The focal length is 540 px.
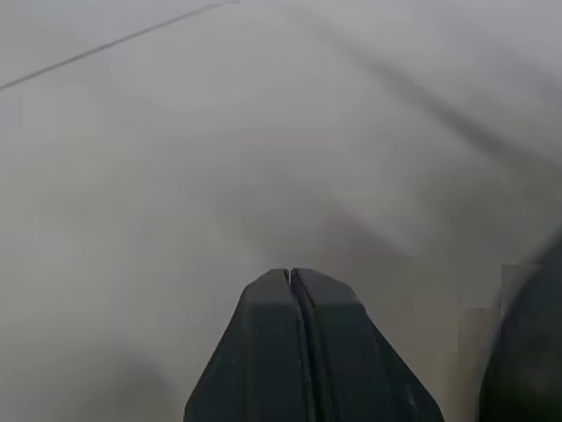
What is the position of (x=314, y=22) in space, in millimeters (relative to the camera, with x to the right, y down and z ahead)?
(14, -80, 235)

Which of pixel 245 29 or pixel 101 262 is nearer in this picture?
pixel 101 262

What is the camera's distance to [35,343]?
0.111 metres

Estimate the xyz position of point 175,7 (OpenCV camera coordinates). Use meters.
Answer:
(-0.042, -0.082, 0.217)

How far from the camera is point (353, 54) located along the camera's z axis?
22.6 cm

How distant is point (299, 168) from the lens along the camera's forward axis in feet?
0.566

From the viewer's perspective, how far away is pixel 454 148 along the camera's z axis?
0.200 metres

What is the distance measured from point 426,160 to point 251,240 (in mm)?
77

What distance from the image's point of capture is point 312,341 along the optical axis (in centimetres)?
6.8

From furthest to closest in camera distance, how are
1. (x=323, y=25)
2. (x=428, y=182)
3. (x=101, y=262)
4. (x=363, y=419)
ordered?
(x=323, y=25), (x=428, y=182), (x=101, y=262), (x=363, y=419)

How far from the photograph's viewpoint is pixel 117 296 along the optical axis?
0.124 metres

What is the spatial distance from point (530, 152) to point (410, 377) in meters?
0.169

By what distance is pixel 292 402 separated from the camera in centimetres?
6.0

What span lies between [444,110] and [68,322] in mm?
162

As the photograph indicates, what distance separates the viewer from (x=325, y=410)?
0.059 m

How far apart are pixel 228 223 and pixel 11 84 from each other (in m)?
0.085

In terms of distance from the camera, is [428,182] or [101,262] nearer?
[101,262]

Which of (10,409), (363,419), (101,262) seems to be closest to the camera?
(363,419)

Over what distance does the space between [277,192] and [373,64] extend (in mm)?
90

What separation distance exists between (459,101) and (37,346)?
0.598ft

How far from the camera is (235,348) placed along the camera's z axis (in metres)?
0.069

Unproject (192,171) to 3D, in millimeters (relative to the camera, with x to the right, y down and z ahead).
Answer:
(-27, -12, 160)

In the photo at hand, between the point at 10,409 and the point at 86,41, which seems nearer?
the point at 10,409
